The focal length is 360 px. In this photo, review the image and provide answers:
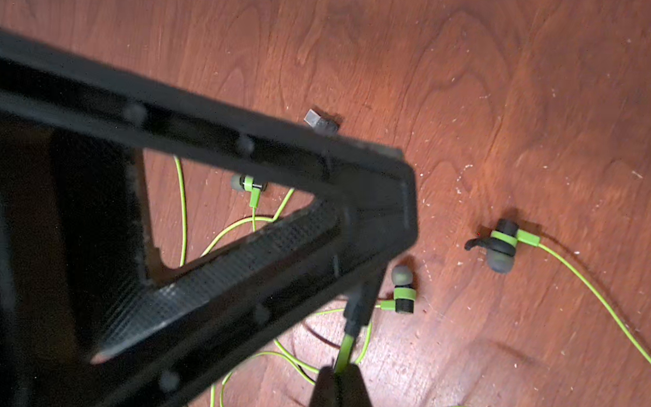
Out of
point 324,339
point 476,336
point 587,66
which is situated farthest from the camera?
point 324,339

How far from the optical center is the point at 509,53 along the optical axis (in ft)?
0.570

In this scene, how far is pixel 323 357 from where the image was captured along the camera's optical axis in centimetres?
22.9

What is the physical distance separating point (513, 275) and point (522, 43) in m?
0.108

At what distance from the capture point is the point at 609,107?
6.29 inches

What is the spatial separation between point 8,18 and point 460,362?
434mm

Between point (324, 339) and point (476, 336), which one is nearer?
point (476, 336)

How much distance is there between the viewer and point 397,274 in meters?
0.197

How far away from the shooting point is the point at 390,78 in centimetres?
19.8

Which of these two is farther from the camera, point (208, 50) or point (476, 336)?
point (208, 50)

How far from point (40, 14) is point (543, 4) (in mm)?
372

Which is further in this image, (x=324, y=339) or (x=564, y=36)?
(x=324, y=339)

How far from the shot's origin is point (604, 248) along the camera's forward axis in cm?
16.6

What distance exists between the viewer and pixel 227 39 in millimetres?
237

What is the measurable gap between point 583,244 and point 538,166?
1.57 inches

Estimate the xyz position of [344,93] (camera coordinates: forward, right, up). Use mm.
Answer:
(209, 11, 60)

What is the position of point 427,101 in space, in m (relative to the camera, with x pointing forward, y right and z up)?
(0.191, 0.055, 0.052)

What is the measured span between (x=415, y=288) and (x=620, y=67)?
14.0 cm

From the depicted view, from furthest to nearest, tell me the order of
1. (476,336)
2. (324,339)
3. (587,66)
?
(324,339) → (476,336) → (587,66)

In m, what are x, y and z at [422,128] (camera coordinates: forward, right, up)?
(0.194, 0.053, 0.038)

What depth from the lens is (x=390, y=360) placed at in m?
0.213

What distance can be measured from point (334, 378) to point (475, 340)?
0.133 m

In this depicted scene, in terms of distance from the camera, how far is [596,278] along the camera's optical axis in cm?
16.9
